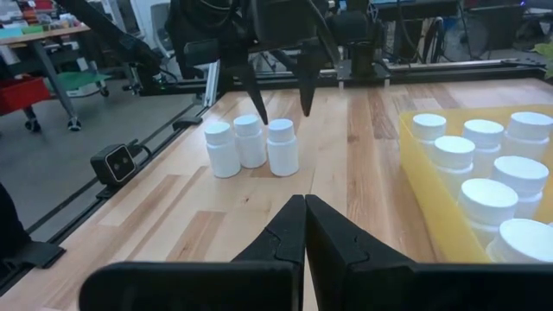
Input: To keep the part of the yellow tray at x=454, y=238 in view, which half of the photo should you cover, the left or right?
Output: left
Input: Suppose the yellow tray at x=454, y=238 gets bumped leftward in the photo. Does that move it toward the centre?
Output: yes
